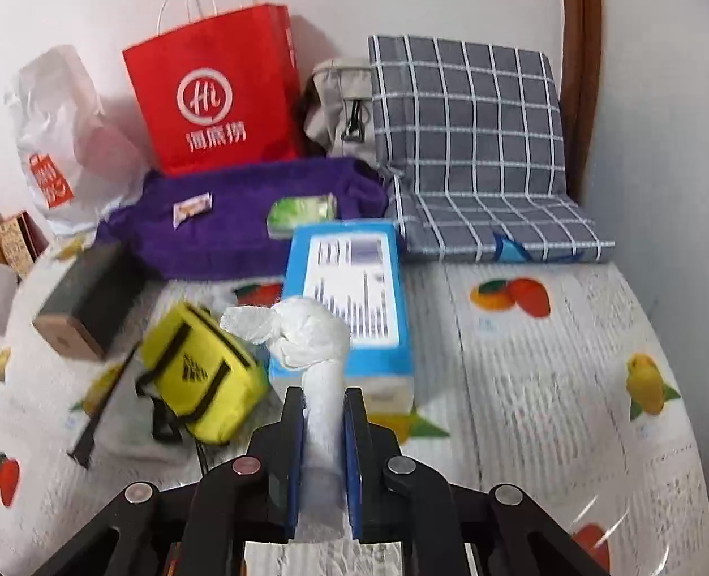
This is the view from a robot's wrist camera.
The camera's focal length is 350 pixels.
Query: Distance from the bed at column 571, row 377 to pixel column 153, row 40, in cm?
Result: 63.3
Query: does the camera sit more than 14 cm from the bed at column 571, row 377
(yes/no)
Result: yes
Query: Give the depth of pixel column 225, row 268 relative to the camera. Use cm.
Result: 34.2
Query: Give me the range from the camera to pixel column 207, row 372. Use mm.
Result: 225
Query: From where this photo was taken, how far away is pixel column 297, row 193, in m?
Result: 0.463
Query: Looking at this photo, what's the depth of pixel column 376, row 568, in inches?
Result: 6.2
